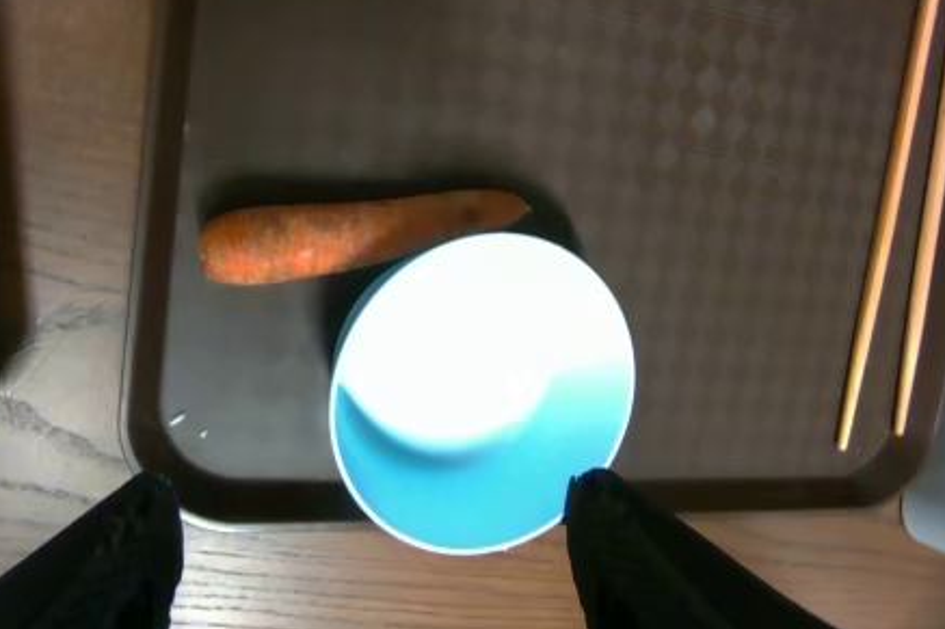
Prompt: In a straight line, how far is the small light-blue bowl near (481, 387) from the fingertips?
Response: 217 millimeters

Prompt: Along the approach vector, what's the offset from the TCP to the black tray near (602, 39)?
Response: 241 millimeters

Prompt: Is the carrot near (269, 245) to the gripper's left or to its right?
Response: Left

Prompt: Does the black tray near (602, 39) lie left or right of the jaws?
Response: Right

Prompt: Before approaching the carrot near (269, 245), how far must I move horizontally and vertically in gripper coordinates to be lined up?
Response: Left: 34 millimeters and down: 32 millimeters

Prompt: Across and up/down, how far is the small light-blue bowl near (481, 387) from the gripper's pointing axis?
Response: Right: 49 millimeters and down: 113 millimeters

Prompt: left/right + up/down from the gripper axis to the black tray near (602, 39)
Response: Right: 100 millimeters and up: 24 millimeters

